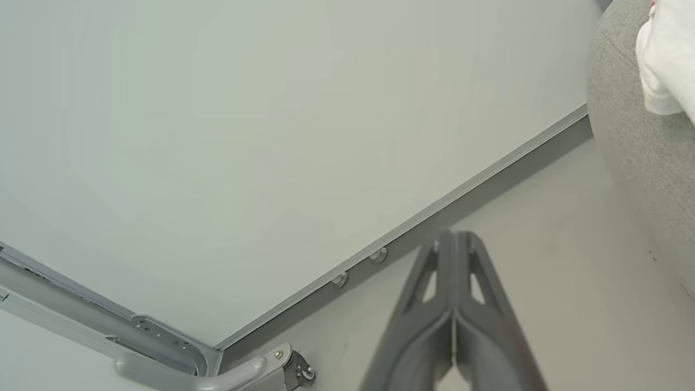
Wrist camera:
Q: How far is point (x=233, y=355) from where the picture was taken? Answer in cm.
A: 110.3cm from the camera.
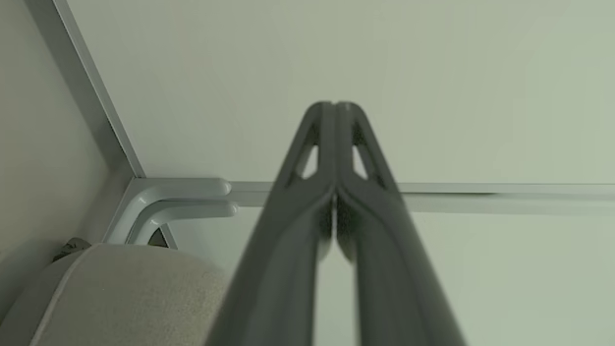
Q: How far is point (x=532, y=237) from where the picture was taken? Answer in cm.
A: 89.1cm from the camera.
